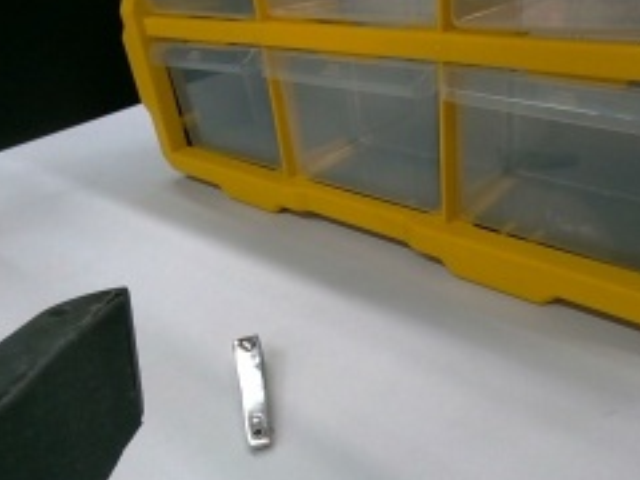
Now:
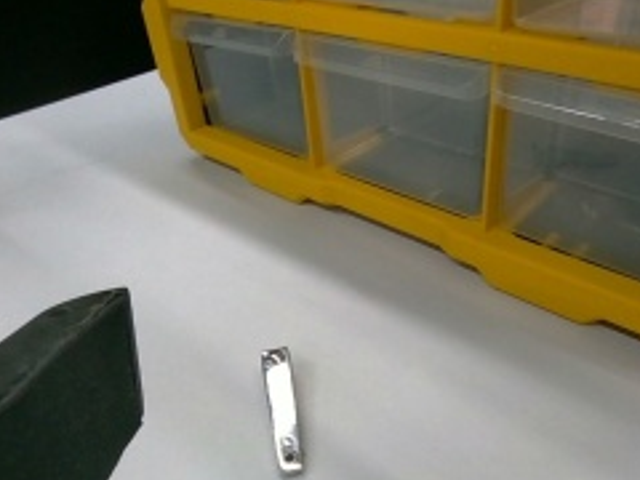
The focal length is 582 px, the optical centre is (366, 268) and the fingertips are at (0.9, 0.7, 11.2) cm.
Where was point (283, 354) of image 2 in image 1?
[253, 342]
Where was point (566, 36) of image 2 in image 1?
[502, 32]
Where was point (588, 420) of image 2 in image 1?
[542, 387]
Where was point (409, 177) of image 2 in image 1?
[378, 181]
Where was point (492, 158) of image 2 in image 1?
[445, 151]
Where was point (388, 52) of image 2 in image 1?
[345, 60]
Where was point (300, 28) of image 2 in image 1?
[265, 44]
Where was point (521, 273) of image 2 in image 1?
[481, 260]
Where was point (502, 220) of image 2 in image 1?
[461, 211]
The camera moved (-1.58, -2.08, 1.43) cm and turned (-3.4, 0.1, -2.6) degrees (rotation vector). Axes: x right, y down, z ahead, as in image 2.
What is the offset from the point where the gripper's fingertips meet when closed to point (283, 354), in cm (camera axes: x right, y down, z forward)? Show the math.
Same point in image 1: (253, 342)
Lens distortion: small
Without the rotation = (253, 342) rotated by (3.4, -0.1, 2.6) degrees = (250, 302)
Shift in y = 302 - 354 = -52 px
Pixels from centre = 302 - 268 = 34 px
Depth = (focal length * move down - pixels from centre * move ahead) / shift = (582 * (-2.08) - 34 * 1.43) / (-52) = (-1210.56 - 48.62) / (-52) = -1259.18 / (-52) = 24.2 cm
Right of the camera = (x - centre x) * depth / focal length = (283 - 366) * 24.2 / 582 = -3.5 cm
Down from the camera = (y - centre y) * depth / focal length = (354 - 268) * 24.2 / 582 = 3.6 cm
From the fingertips = (right, down, depth) - fingertips = (-3.5, 3.6, 24.2) - (0.9, 0.7, 11.2) = (-4.4, 2.9, 13.0) cm
Between the fingers? no
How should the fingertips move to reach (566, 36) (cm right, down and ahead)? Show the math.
Same point in image 1: (502, 32)
Lens distortion: small
Without the rotation = (502, 32) rotated by (3.4, -0.1, 2.6) degrees = (516, -2)
Shift in x = 516 - 566 = -50 px
Pixels from centre = 516 - 366 = 150 px
Depth = (focal length * move right - pixels from centre * move ahead) / shift = (582 * (-1.58) - 150 * 1.43) / (-50) = (-919.56 - 214.5) / (-50) = -1134.06 / (-50) = 22.7 cm
Right of the camera = (x - centre x) * depth / focal length = (566 - 366) * 22.7 / 582 = 7.8 cm
Down from the camera = (y - centre y) * depth / focal length = (36 - 268) * 22.7 / 582 = -9.0 cm
From the fingertips = (right, down, depth) - fingertips = (7.8, -9.0, 22.7) - (0.9, 0.7, 11.2) = (6.9, -9.7, 11.5) cm
Between the fingers? no
